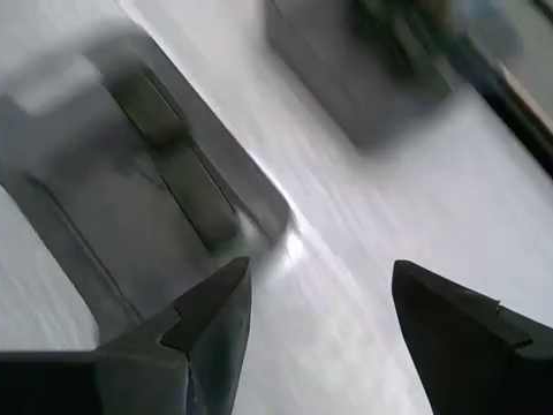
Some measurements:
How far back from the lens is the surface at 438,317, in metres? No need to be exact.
roughly 0.08 metres
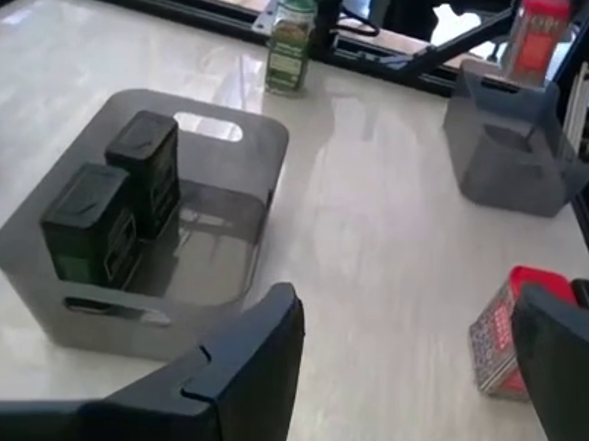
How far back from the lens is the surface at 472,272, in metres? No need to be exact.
roughly 0.43 metres
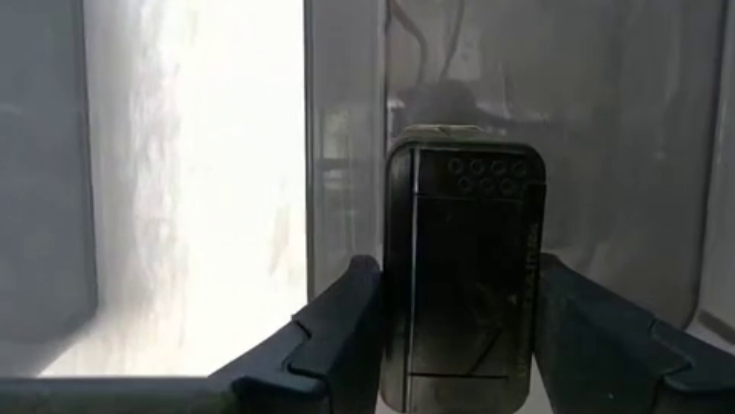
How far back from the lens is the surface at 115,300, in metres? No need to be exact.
roughly 0.20 metres
